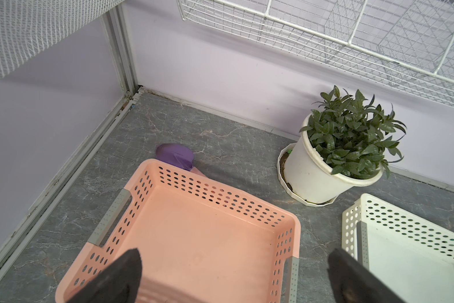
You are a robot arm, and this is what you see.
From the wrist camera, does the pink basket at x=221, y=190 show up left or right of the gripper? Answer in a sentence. Measured against the claw, the pink basket at x=221, y=190 lies left.
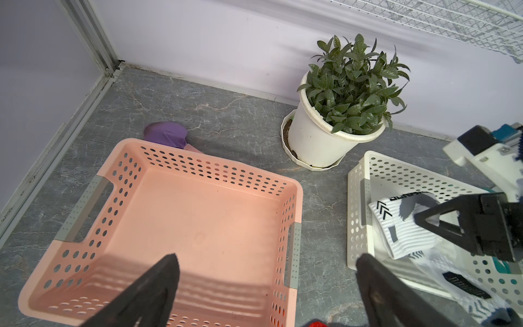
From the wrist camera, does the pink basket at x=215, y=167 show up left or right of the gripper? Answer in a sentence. Measured against the claw, the pink basket at x=215, y=167 lies left.
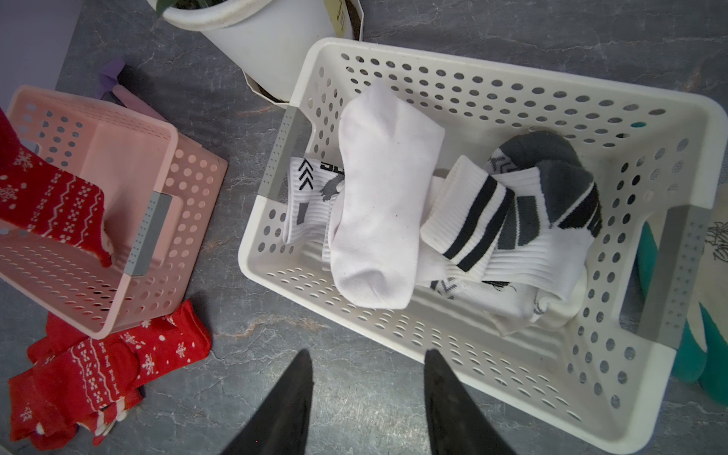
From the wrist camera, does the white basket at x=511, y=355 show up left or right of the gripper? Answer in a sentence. Measured against the claw, the white basket at x=511, y=355 lies right.
